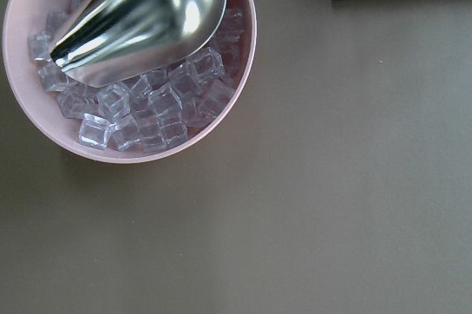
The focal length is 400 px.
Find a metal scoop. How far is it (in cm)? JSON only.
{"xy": [131, 29], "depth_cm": 31.9}
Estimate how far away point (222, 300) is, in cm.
40.0
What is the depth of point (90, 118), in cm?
35.2
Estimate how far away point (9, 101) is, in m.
0.422
